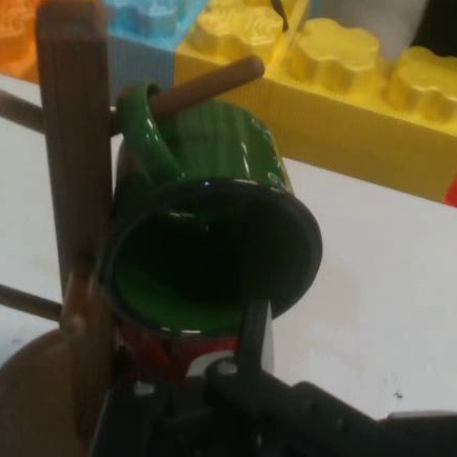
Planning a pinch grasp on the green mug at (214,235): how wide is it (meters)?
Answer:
about 0.08 m
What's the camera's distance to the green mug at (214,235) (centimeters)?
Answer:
about 33 cm
